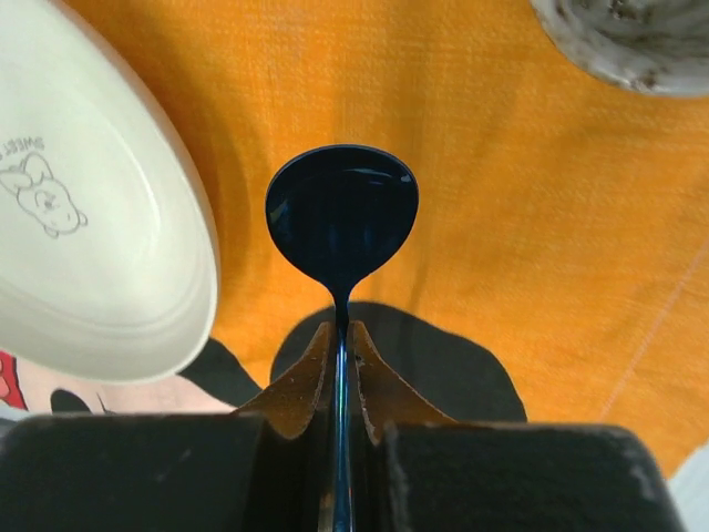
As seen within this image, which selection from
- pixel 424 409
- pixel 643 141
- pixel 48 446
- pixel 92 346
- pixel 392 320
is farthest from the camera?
pixel 92 346

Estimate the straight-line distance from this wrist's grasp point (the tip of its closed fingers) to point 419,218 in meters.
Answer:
0.048

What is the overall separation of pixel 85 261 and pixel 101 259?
1.0 cm

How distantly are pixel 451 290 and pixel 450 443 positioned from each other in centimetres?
14.3

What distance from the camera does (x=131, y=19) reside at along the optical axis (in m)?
0.143

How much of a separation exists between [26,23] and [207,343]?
0.493 feet

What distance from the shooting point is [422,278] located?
0.172 metres

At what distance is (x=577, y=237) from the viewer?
14.7 centimetres

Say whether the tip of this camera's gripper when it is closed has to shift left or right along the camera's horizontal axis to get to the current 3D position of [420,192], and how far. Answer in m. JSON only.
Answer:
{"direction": "right", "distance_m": 0.027}

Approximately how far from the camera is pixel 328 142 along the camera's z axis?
5.91 inches

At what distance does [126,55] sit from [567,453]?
0.176 metres

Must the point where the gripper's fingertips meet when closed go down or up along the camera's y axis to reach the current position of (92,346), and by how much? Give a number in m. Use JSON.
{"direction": "down", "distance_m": 0.021}

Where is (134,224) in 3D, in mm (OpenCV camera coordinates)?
(-96, -20, 189)

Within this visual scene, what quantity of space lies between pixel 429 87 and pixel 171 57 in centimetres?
8.8

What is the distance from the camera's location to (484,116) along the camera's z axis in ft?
0.437

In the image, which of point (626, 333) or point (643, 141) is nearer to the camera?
point (643, 141)

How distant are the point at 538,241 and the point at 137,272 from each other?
177mm

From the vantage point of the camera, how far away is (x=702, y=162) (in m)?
0.126

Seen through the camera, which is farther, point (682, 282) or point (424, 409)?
point (682, 282)

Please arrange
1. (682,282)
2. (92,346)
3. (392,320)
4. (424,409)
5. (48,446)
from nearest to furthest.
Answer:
(48,446)
(424,409)
(682,282)
(392,320)
(92,346)

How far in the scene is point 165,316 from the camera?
0.684ft

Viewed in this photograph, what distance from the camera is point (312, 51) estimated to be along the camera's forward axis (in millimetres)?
135

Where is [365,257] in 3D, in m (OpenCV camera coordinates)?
(0.003, -0.004, 0.128)

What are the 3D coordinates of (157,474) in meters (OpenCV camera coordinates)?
(-0.014, 0.015, 0.031)

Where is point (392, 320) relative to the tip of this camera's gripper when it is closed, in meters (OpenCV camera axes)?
(0.020, 0.002, 0.038)

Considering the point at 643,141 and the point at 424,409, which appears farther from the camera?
the point at 643,141

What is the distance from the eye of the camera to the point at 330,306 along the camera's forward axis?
193 mm
